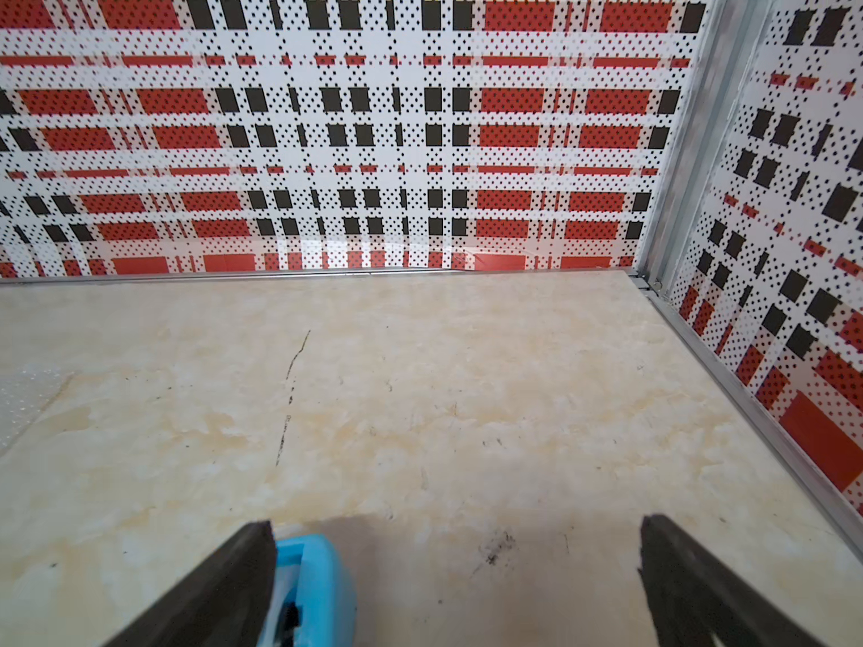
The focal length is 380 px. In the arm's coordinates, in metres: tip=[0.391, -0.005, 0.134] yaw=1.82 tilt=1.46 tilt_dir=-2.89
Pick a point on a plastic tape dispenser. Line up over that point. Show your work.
Plastic tape dispenser: pixel (309, 596)
Spot straight below the gripper: below the image
Offset right in the image: about -0.059 m
Offset up in the image: about 0.026 m
Image right, in the arm's axes = (cos(yaw), sin(yaw)) = (cos(1.82), sin(1.82)) = (-0.247, 0.969)
Image up, in the arm's axes = (-sin(yaw), cos(yaw)) = (-0.969, -0.247)
Move = offset right * image right + offset up * image up = -0.059 * (-0.247, 0.969) + 0.026 * (-0.969, -0.247) = (-0.011, -0.064) m
Goal = tip + move = (0.391, -0.005) + (-0.011, -0.064) = (0.380, -0.069) m
Length of the move = sqrt((-0.011)^2 + (-0.064)^2) = 0.065 m
Already lined up (within 0.02 m)? 0.065 >= 0.02, so no
